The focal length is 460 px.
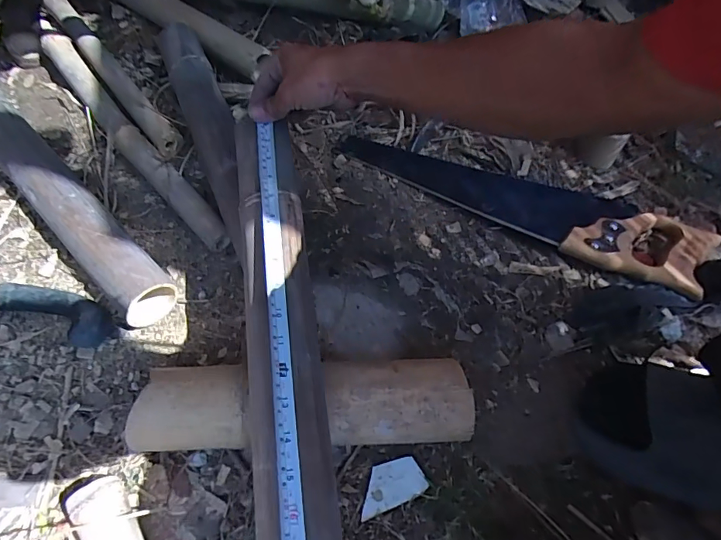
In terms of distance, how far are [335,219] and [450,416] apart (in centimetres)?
31.7

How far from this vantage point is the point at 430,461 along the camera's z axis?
1.581 feet

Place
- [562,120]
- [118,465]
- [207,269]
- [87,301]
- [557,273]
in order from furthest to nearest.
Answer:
[557,273] > [207,269] > [87,301] > [118,465] > [562,120]

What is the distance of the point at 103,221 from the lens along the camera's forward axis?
52.4cm

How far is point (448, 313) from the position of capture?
573 millimetres

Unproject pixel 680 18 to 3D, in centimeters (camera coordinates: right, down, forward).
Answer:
(19.6, -15.6, 29.1)

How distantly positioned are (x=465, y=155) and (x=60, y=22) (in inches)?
29.12

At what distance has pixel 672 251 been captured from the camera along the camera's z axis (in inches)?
25.10

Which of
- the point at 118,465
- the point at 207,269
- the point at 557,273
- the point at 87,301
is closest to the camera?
the point at 118,465

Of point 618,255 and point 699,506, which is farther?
point 618,255

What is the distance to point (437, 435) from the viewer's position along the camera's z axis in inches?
17.83

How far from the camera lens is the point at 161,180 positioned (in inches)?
24.46

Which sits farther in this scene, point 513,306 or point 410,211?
point 410,211

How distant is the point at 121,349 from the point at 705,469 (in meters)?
0.614

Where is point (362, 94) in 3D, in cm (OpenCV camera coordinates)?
(0.2, -17.4, 44.7)

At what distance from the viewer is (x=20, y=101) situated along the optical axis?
0.699 metres

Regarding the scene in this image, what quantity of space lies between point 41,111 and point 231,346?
0.529 meters

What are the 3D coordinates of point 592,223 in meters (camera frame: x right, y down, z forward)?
(0.321, -0.065, 0.660)

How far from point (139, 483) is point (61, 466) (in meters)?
0.080

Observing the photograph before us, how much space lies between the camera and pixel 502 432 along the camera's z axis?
0.497 m

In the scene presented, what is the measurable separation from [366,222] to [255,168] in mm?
222

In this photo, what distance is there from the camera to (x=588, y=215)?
66.8 centimetres

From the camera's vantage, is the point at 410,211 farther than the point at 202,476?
Yes
